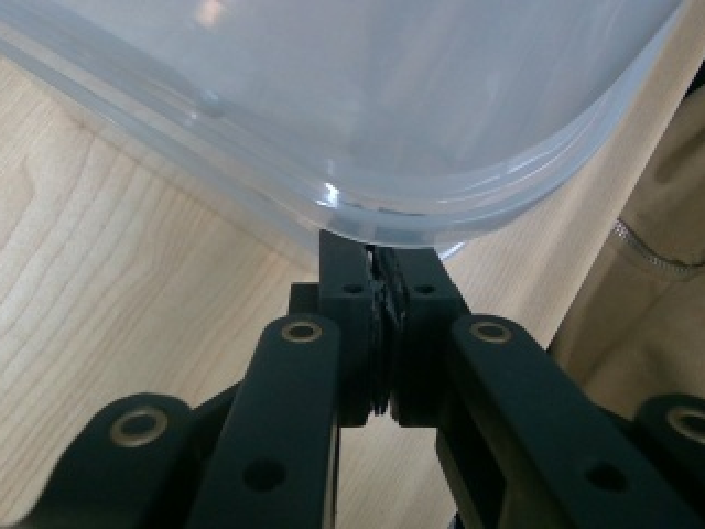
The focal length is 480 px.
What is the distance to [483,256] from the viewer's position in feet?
0.800

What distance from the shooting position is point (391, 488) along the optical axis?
0.747ft

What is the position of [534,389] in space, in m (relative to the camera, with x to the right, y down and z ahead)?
(0.024, 0.017, 0.065)

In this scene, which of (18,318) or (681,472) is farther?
(18,318)

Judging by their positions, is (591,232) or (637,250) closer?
(591,232)

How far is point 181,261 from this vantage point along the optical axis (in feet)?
0.713

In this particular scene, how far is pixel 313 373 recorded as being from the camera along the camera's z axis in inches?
2.67

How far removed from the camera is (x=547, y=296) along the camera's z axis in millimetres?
248

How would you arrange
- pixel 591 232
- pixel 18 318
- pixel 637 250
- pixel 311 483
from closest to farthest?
pixel 311 483 < pixel 18 318 < pixel 591 232 < pixel 637 250

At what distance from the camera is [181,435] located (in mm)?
58

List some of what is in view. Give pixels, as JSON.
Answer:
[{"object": "box", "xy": [384, 166]}]

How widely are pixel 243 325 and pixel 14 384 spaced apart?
0.335 ft

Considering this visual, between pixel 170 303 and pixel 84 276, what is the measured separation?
4.0 cm

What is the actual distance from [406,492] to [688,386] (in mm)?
141

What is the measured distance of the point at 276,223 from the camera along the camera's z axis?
0.741ft

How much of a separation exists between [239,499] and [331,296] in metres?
0.043

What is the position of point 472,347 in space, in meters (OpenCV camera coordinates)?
(0.018, 0.013, 0.074)

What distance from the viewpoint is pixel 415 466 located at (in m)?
0.231
